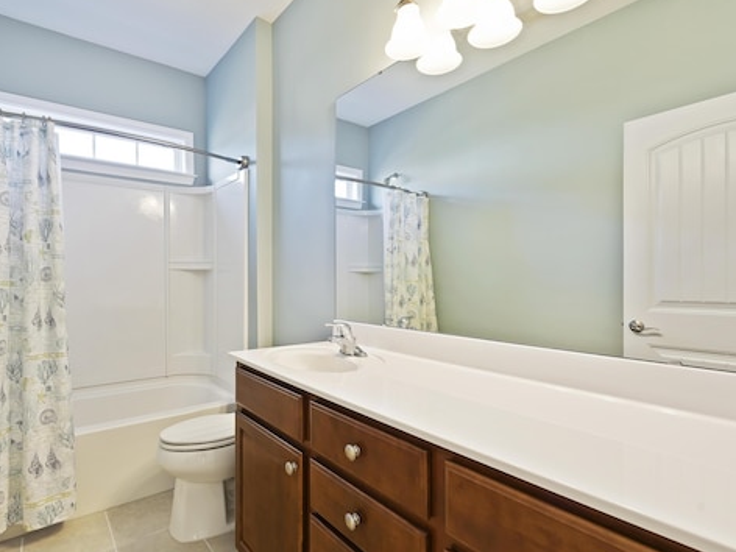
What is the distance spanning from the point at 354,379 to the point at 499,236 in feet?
2.07

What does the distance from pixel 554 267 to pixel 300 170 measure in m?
1.34

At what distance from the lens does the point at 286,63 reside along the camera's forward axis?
6.95 ft

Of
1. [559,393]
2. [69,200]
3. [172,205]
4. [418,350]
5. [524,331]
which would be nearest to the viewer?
[559,393]

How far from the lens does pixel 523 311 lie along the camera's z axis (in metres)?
1.21

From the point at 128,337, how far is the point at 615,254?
2.69 meters

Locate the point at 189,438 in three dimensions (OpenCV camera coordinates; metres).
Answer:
(-0.81, 0.74, 1.63)

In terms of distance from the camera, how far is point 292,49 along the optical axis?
2.08 m

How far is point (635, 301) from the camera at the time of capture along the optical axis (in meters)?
1.01

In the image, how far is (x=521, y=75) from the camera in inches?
48.5

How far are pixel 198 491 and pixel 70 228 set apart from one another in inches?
71.0

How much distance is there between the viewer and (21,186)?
63.8 inches

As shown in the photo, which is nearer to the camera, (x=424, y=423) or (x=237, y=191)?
(x=424, y=423)

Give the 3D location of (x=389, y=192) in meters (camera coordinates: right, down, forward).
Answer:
(0.07, -0.34, 1.60)

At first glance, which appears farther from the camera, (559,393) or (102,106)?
(102,106)

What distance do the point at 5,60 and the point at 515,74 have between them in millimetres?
2738

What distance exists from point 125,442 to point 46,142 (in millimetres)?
1536

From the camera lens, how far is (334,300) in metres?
1.84

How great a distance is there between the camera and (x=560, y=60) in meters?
1.15

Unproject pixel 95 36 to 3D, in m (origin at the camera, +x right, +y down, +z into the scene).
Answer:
(-1.71, -1.50, 2.25)

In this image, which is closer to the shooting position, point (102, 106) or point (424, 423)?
point (424, 423)

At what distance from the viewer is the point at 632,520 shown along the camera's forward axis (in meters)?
0.52

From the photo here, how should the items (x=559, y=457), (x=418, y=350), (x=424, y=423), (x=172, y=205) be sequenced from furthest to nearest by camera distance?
(x=172, y=205) > (x=418, y=350) > (x=424, y=423) > (x=559, y=457)
